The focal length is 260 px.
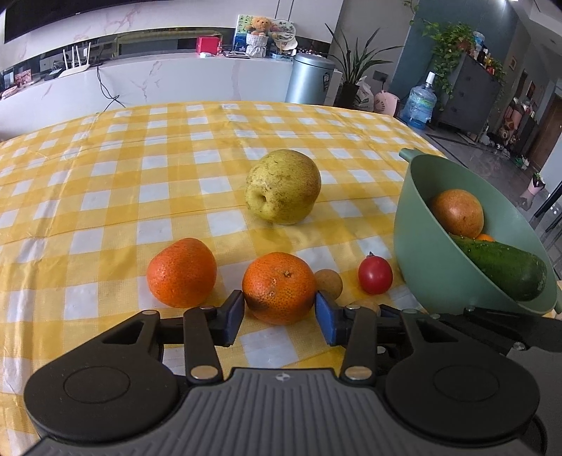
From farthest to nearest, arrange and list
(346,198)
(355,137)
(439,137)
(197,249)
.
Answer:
(439,137) → (355,137) → (346,198) → (197,249)

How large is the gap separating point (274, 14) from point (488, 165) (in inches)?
99.31

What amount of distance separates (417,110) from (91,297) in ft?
8.430

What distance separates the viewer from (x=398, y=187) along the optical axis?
0.327 meters

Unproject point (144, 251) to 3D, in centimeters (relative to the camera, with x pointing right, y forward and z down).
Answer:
(-10.6, 18.1, 1.3)

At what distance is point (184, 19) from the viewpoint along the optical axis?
3.741 ft

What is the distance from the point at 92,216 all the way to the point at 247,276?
161mm

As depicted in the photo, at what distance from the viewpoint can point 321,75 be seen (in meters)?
1.304

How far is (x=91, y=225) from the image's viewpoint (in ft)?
0.608

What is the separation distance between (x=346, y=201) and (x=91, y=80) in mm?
1579

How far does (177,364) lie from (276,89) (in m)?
1.727

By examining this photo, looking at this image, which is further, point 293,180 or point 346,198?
point 346,198

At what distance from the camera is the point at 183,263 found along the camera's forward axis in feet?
0.457

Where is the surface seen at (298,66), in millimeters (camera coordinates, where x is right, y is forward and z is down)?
(97, 1303, -984)

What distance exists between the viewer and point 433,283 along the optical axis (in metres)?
0.160

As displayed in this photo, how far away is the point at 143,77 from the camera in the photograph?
113.6 centimetres

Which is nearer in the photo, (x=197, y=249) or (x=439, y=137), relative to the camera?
(x=197, y=249)

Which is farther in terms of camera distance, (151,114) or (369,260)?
(151,114)

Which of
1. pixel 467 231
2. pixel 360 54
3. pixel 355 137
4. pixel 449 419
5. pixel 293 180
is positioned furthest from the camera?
pixel 360 54

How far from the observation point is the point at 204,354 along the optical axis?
0.069 meters

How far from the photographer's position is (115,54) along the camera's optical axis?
109.9cm

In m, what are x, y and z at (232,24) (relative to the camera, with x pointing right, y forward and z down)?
(-0.323, 1.283, -1.375)

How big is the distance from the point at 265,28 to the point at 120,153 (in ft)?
5.358
